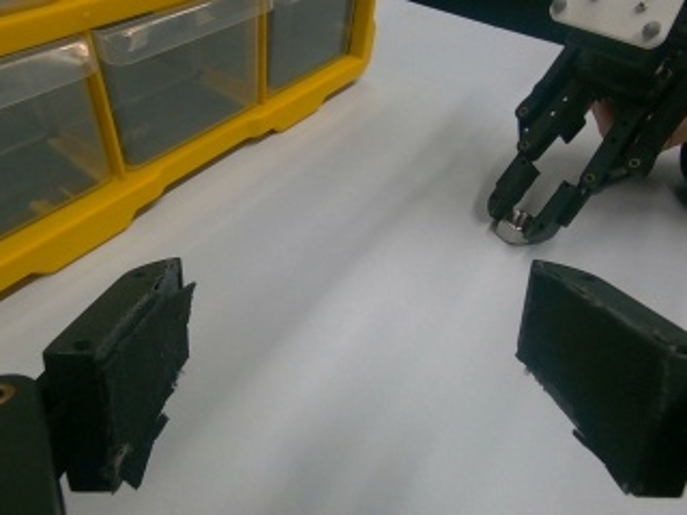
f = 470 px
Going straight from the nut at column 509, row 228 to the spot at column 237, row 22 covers 20.4 cm.
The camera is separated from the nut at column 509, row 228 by 29.7 cm.
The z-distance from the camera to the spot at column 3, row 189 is 20.8 cm.
